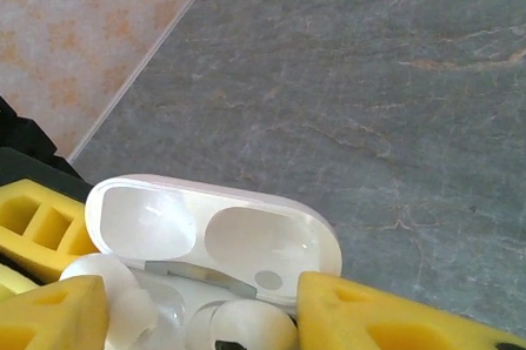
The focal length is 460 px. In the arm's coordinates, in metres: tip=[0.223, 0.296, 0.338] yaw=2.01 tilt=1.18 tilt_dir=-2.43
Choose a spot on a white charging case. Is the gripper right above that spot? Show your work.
White charging case: at (170, 226)
Spot straight below the gripper: (216, 301)
Error right in the image ≈ -0.008 m
Error up in the image ≈ 0.017 m
Image right, in the arm's axes = (cos(yaw), sin(yaw)) = (cos(2.01), sin(2.01)) = (-0.425, 0.905)
Image up, in the arm's axes = (-sin(yaw), cos(yaw)) = (-0.905, -0.425)
Move = error right × image right + error up × image up = -0.008 × (-0.425, 0.905) + 0.017 × (-0.905, -0.425) = (-0.012, -0.014) m
New position = tip + move = (0.223, 0.296) + (-0.012, -0.014) = (0.211, 0.282) m
Length of the move = √((-0.012)² + (-0.014)²) = 0.018 m
Lined up (within 0.02 m)? 0.018 < 0.02, so yes
